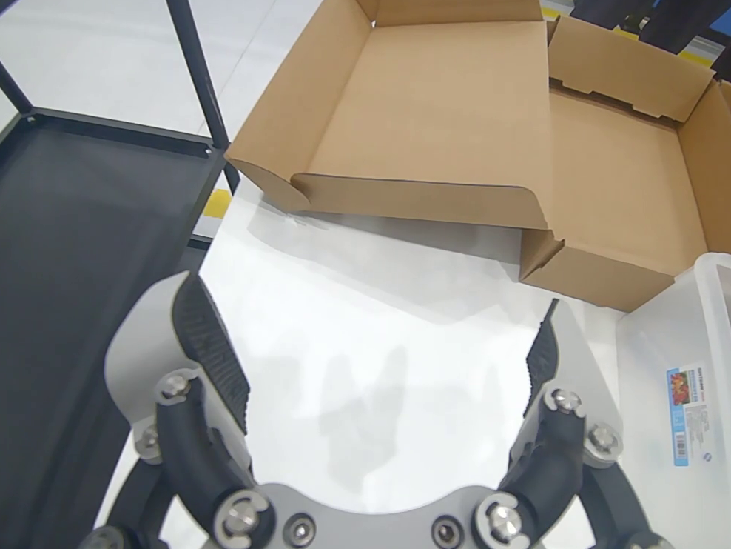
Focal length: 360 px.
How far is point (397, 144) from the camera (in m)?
0.322
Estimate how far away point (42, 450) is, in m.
0.369
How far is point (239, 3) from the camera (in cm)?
140.7
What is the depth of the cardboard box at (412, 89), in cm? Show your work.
Actual size ≈ 24.5 cm
Opposite edges: (271, 80), (547, 99)
Apparent size = sqrt((547 - 271)^2 + (99 - 80)^2) = 277 px
Distance = focal length * actual size / apparent size = 360 * 24.5 / 277 = 31.8 cm
